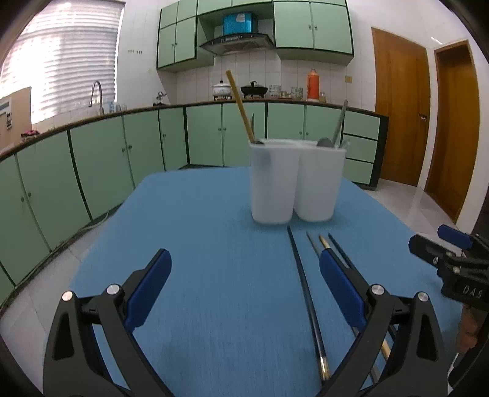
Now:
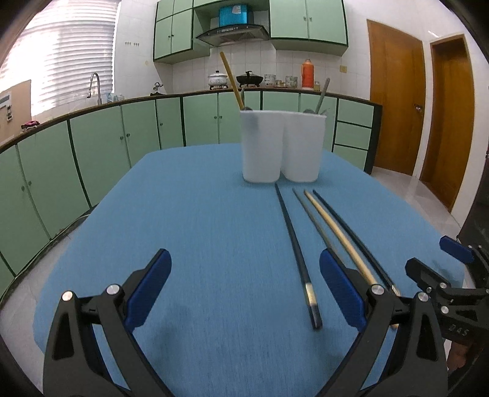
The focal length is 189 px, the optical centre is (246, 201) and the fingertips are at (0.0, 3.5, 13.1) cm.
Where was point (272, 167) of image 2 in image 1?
[284, 206]
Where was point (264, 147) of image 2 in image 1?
[277, 187]
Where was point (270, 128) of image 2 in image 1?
[284, 164]
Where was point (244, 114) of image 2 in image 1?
[255, 149]
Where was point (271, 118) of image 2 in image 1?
[286, 153]
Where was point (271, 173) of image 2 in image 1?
[283, 213]
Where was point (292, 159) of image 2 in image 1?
[306, 196]
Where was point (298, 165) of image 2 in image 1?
[312, 203]
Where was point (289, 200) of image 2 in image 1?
[303, 248]
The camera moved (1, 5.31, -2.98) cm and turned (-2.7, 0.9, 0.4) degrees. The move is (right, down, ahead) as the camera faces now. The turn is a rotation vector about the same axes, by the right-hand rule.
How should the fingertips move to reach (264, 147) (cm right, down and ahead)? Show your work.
Same point in image 1: (277, 187)
Lens distortion: small
With the camera's turn undone = (277, 187) rotated by (2.7, -0.9, -0.4) degrees = (274, 178)
Disparity in y = 178 - 147 = 31 px
Pixels from centre = 178 - 201 = -23 px
Depth = (focal length × move down - pixels from centre × move ahead) / disparity = (189 × 5.31 - (-23) × (-2.98)) / 31 = (1003.59 - 68.54) / 31 = 935.05 / 31 = 30.2 cm
Right of the camera ≈ 3.0 cm
Down from the camera ≈ -8.8 cm
From the fingertips = (right, down, depth) - fingertips = (3.0, -8.8, 30.2) - (0.0, 3.5, 13.1) = (3.0, -12.3, 17.1) cm
Between the fingers? no
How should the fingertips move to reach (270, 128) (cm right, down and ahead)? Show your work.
Same point in image 1: (284, 164)
Lens distortion: too large to triangulate
Depth by eye ≈ 28.2 cm
Right of the camera ≈ 3.9 cm
Down from the camera ≈ -11.6 cm
From the fingertips = (right, down, depth) - fingertips = (3.9, -11.6, 28.2) - (0.0, 3.5, 13.1) = (3.9, -15.1, 15.1) cm
Between the fingers? no
